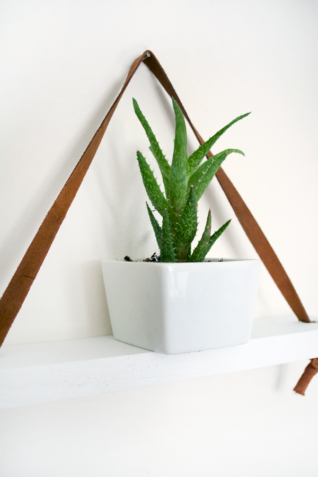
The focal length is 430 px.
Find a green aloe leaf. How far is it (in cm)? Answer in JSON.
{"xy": [178, 162], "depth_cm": 33.0}
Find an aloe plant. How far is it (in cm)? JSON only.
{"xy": [182, 190], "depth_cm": 33.8}
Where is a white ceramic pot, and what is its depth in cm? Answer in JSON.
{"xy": [182, 303], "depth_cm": 31.1}
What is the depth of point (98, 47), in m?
0.402
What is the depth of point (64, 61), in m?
0.387
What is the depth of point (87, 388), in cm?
31.0
